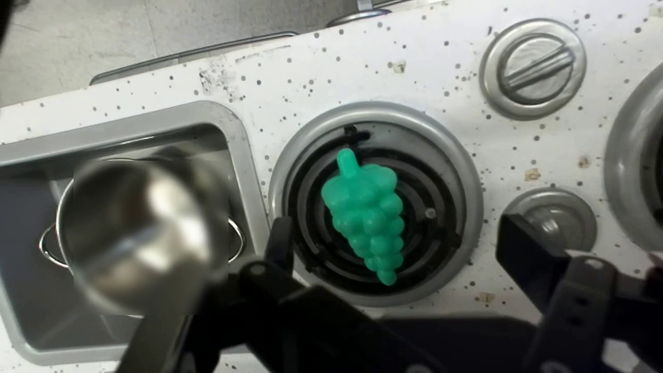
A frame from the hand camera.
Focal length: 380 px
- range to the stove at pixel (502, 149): 23.4 centimetres
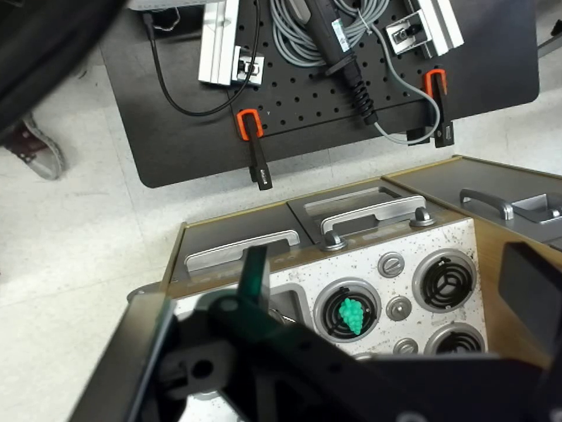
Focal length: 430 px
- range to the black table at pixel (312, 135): 77.4 centimetres
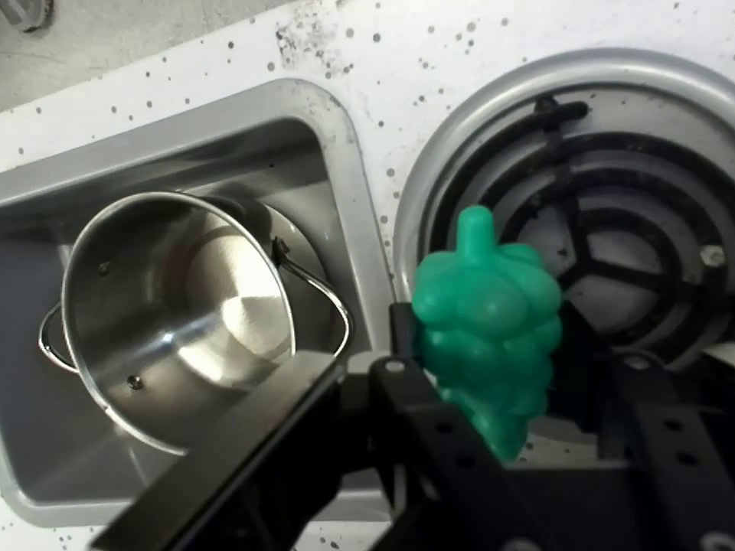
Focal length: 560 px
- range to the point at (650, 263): 18.4 centimetres
